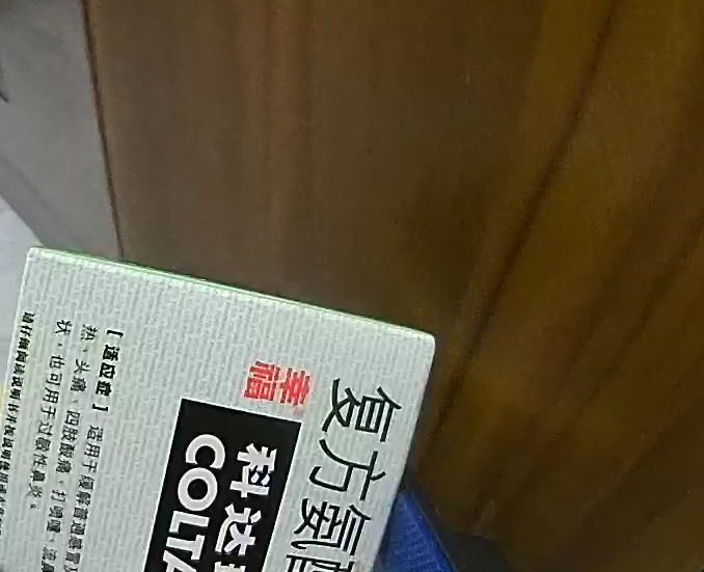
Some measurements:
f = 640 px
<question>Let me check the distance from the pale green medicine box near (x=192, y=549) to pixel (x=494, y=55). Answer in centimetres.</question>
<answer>About 16.6 cm</answer>
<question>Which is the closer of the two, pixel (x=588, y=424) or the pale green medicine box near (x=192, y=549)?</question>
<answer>The pale green medicine box near (x=192, y=549)</answer>
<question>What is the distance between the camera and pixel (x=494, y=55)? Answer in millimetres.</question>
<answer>About 192 mm</answer>
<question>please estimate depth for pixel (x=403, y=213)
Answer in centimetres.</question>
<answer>About 25.6 cm</answer>
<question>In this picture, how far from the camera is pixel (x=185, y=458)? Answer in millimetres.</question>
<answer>About 98 mm</answer>
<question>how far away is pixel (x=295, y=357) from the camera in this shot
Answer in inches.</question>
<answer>About 4.0 in</answer>
